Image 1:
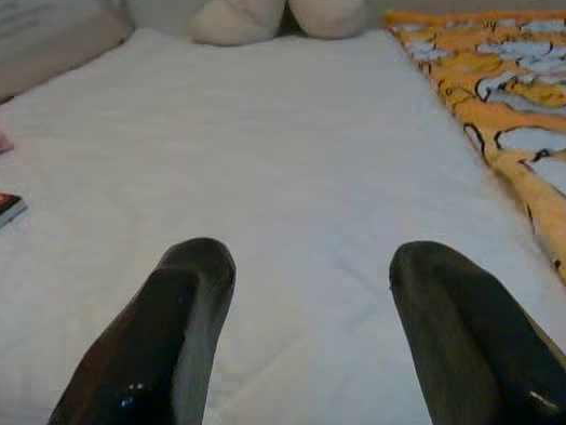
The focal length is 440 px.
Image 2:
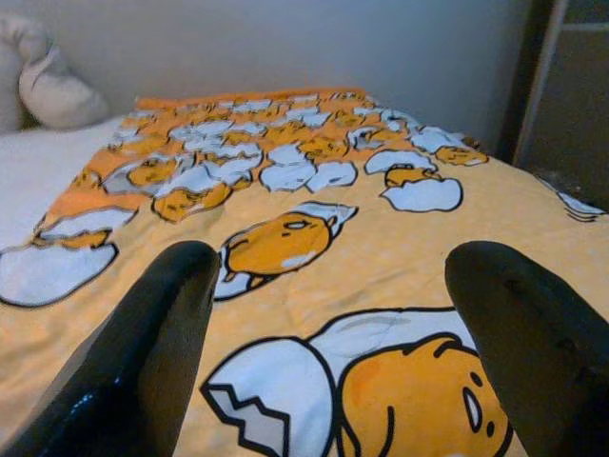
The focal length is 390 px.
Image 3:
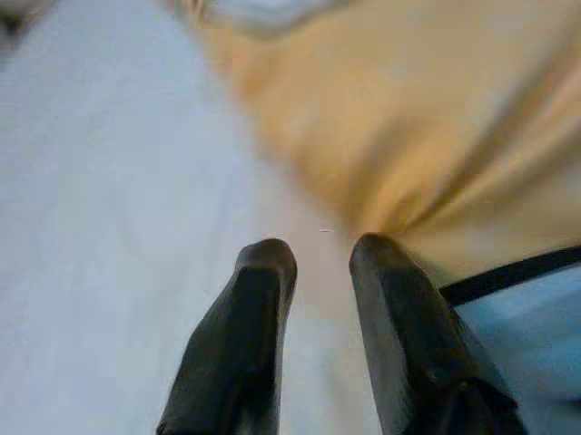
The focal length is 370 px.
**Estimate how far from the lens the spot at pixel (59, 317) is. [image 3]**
Close to 23.0 centimeters.

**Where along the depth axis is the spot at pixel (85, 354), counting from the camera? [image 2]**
Approximately 6.0 centimeters.

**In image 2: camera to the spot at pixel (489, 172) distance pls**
Roughly 64.7 centimeters.

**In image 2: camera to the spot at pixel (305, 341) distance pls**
It's about 34.7 centimeters away.

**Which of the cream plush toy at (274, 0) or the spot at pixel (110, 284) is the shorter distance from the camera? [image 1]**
Looks like the spot at pixel (110, 284).

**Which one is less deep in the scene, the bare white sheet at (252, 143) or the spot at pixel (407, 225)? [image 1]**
That's the spot at pixel (407, 225).

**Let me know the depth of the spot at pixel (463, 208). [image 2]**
I'd say 53.4 centimeters.

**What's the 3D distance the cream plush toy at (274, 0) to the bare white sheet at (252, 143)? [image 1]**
It comes to 66.8 centimeters.

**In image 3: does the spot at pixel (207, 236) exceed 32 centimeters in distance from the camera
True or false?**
False.

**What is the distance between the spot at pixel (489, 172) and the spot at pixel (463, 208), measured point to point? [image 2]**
I get 16.0 centimeters.

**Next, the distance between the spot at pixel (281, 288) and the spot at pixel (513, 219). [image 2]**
Roughly 32.5 centimeters.

